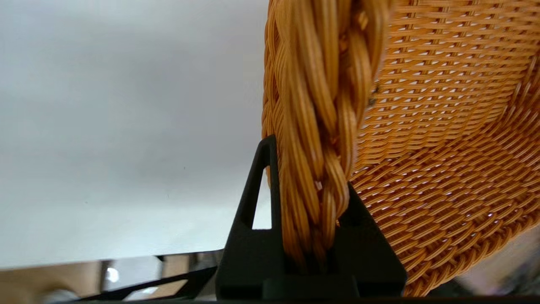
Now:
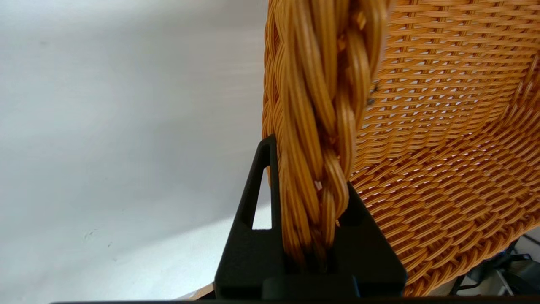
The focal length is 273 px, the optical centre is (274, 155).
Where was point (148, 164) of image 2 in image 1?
[228, 118]
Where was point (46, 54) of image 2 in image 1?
[207, 11]
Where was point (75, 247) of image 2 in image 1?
[146, 168]
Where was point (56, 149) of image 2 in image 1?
[177, 80]
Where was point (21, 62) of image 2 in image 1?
[190, 11]
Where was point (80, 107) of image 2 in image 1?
[207, 56]
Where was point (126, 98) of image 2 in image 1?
[238, 61]
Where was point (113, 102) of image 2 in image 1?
[229, 61]
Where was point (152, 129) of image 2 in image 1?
[243, 91]
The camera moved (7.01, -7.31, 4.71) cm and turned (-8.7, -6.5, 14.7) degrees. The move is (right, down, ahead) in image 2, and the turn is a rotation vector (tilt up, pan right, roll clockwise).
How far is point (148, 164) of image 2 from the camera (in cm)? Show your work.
In image 1: (228, 118)
Lens distortion: small
Corrected for the turn = (228, 118) rotated by (8.7, 6.5, -14.7) degrees = (245, 85)
Shift in x = 245 - 148 = 97 px
Pixels from centre = 245 - 274 = -29 px
Depth = (focal length × move right - pixels from centre × move ahead) / shift = (273 × 7.01 - (-29) × 4.71) / 97 = (1913.73 - (-136.59)) / 97 = 2050.32 / 97 = 21.1 cm
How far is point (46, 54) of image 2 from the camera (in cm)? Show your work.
In image 1: (207, 11)
Lens distortion: small
Corrected for the turn = (207, 11) rotated by (8.7, 6.5, -14.7) degrees = (193, -21)
Shift in x = 193 - 46 = 147 px
Pixels from centre = 193 - 274 = -81 px
Depth = (focal length × move right - pixels from centre × move ahead) / shift = (273 × 7.01 - (-81) × 4.71) / 147 = (1913.73 - (-381.51)) / 147 = 2295.24 / 147 = 15.6 cm
